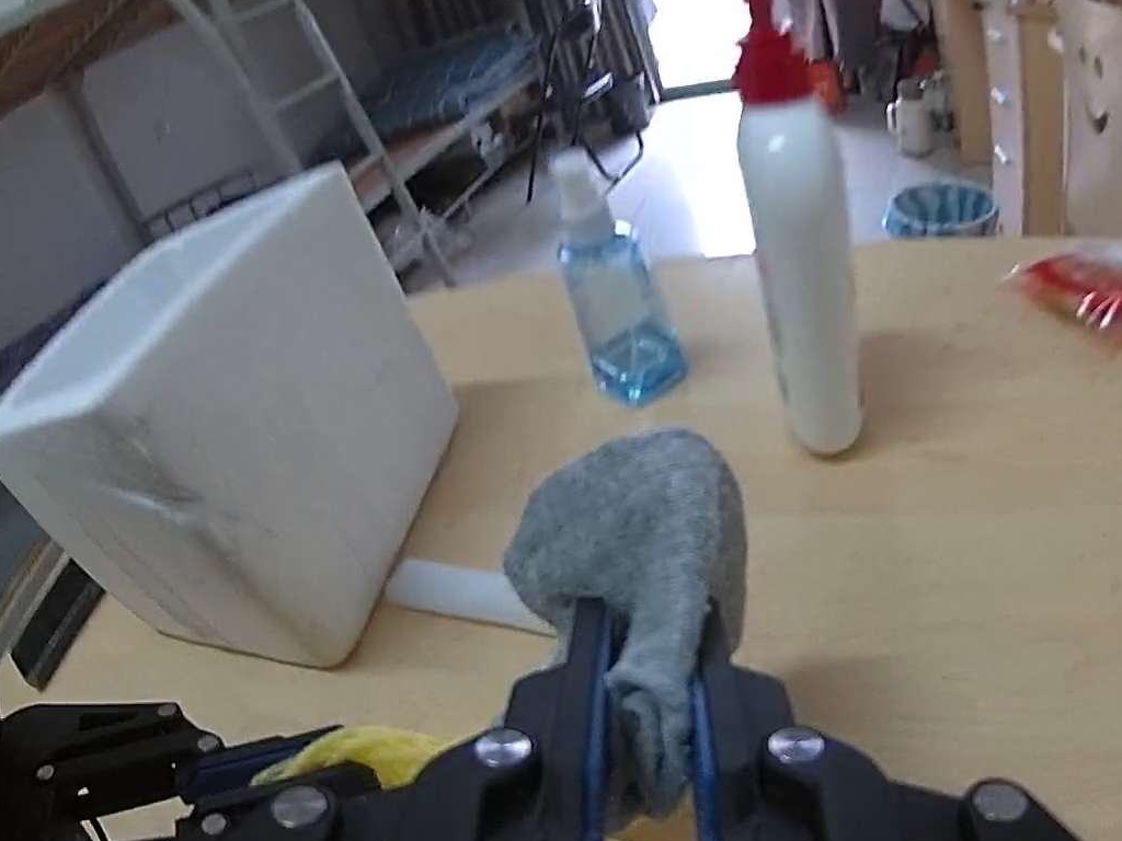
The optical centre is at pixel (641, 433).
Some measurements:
Where in 3D space is the blue sanitizer bottle, relative to the camera? Use the camera axes x right, y down, z forward and give the answer in cm. (-0.8, -5.1, 32.1)
Output the position of the grey sock relative to the camera: x, y, z in cm, axes x right, y down, z forward. (-0.1, 1.4, 11.4)
Express the location of the white foam tube relative to the camera as a 3D vector in cm, with the axes being x right, y down, z forward. (-8.1, 6.2, 27.1)
